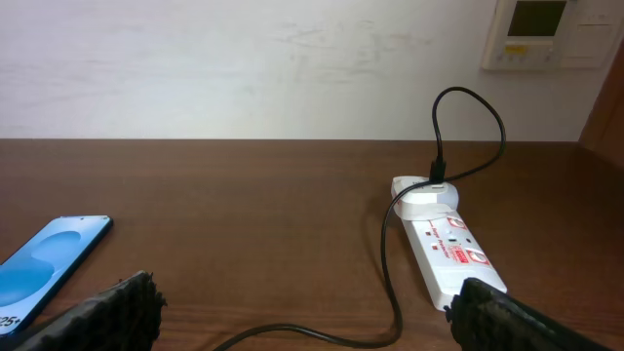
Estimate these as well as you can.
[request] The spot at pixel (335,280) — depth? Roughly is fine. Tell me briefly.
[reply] Approximately 0.32 m.
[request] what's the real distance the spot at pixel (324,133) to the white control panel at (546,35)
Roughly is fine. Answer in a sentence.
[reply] The distance is about 0.42 m.
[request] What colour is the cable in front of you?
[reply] Black
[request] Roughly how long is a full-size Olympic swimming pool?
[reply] An Olympic swimming pool is 50 metres long.
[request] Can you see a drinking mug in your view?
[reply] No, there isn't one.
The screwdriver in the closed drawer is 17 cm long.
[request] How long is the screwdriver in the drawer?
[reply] 17 cm
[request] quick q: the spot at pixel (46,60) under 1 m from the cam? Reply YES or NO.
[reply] YES.
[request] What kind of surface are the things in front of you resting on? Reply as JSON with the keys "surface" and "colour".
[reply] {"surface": "wooden tabletop", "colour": "brown"}
